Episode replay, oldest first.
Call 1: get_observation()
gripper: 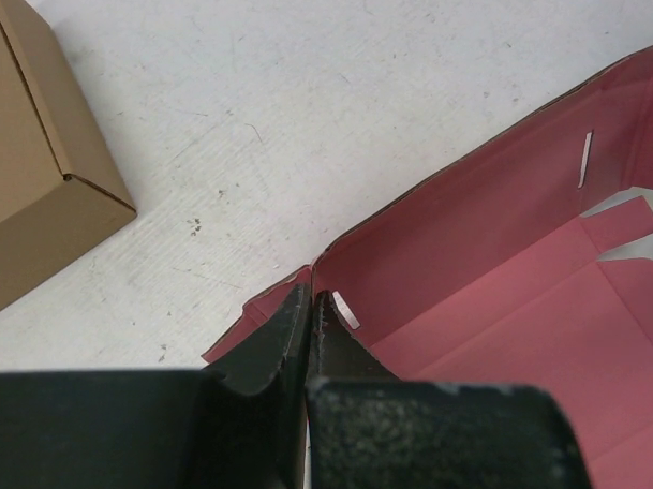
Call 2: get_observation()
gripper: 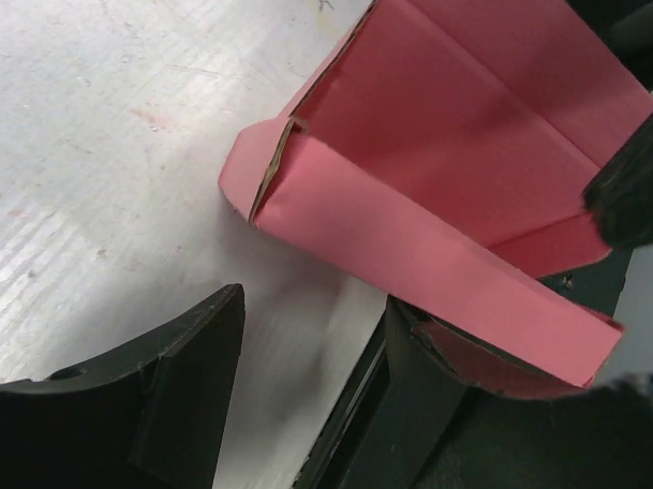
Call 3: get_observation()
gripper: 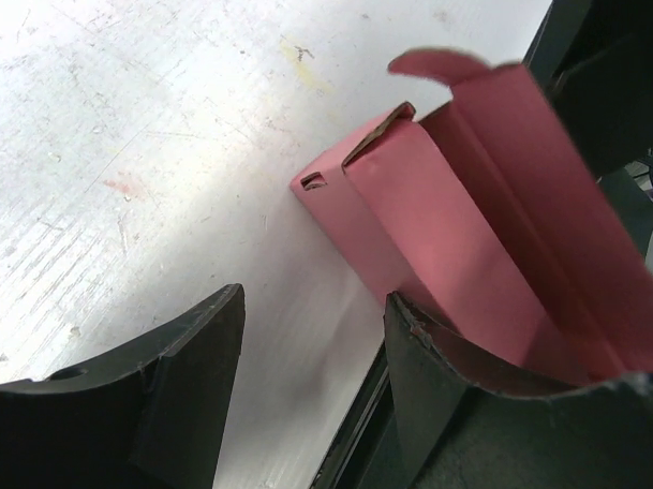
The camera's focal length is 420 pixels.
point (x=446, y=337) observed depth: 9.7 centimeters.
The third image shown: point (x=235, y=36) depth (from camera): 18.1 centimeters.
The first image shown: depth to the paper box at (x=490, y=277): 22.1 centimeters.
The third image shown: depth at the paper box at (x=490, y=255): 11.7 centimeters.
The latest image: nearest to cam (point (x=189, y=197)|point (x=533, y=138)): Point (x=533, y=138).
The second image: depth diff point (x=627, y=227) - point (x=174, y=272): -8.2 centimeters.
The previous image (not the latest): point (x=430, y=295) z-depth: 10.5 centimeters.
